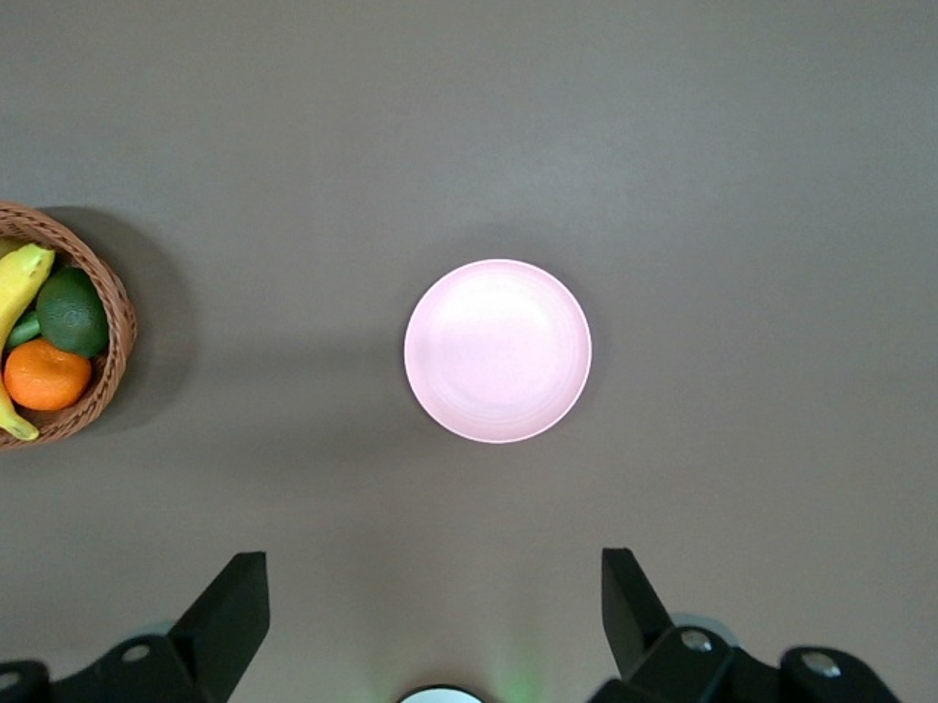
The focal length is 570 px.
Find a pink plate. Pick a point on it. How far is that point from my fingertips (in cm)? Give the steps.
Where the fingertips would meet: at (435, 560), depth ≈ 16.4 cm
Pink plate: at (497, 352), depth ≈ 61.1 cm
Forward = object depth - fingertip depth = 61.1 - 16.4 = 44.7 cm
Right of the fingertips ≈ 3.8 cm
Down from the fingertips ≈ -6.2 cm
Straight-line distance = √(forward² + right² + down²) = √(44.7² + 3.8² + (-6.2)²) = 45.3 cm
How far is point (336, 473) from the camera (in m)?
0.647
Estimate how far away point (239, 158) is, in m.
0.585
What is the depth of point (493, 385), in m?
0.616
